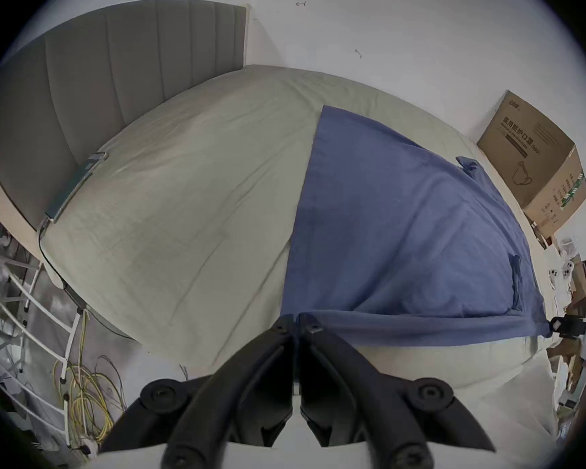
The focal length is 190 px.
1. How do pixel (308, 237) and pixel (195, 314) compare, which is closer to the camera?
Pixel (195, 314) is in front.
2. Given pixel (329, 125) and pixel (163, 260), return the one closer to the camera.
pixel (163, 260)
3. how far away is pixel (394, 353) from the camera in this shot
0.145 m.
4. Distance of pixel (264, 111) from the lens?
0.356 m from the camera.
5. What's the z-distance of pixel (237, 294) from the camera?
The camera is 0.158 m from pixel (237, 294).
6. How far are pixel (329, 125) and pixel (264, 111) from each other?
Approximately 0.144 m.
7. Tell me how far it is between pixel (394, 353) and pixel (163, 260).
Around 0.244 m, point to point.
